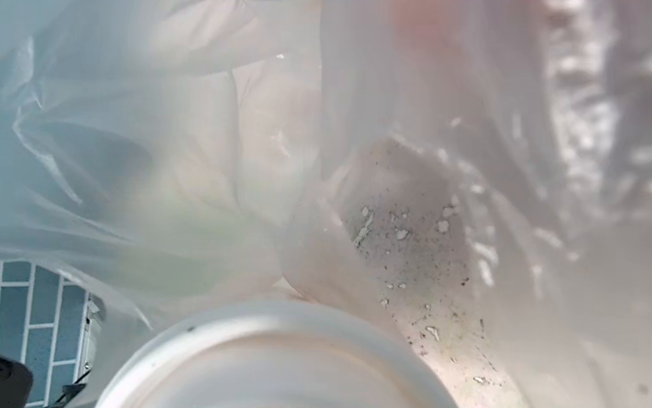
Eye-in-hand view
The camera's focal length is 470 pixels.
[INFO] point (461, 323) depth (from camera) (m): 0.280
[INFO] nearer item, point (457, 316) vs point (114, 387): point (114, 387)
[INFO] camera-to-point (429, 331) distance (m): 0.289
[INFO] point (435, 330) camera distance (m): 0.287
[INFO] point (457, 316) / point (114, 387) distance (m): 0.231
